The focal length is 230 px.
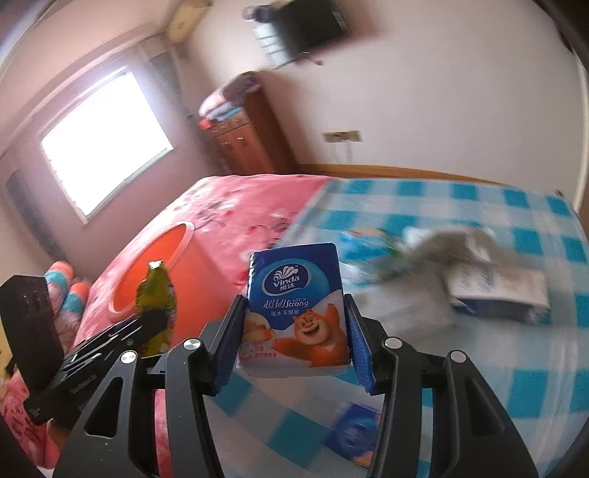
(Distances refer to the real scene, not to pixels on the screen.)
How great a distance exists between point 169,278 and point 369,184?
426mm

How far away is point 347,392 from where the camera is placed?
7.78 inches

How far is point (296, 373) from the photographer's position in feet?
0.305

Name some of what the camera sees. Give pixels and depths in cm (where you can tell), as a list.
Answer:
- pink bedspread (236,221): 83.9 cm
- orange bin (202,282): 31.9 cm
- dark milk carton (504,298)
- blue-and-white checked table (497,349)
- snack bag (157,294): 14.9 cm
- blue Vinda tissue pack (296,309): 10.7 cm

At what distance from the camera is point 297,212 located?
70.6 cm

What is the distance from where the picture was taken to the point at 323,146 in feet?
6.038

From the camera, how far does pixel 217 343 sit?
0.258ft

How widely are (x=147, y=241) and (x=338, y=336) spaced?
150.4cm

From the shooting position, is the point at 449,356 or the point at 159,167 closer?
the point at 449,356

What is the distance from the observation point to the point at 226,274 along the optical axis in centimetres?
63.1

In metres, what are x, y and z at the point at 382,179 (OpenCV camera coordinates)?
(0.187, -0.139, 0.457)

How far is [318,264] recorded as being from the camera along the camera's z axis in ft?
0.405

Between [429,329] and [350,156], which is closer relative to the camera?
[429,329]

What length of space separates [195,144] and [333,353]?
302.0 cm

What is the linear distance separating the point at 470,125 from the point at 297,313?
4.741 feet

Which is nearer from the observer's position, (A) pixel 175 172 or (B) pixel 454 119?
(B) pixel 454 119

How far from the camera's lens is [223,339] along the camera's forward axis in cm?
8.2

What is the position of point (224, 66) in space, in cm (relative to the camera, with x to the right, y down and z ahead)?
(-75.2, -184.9, 174.5)
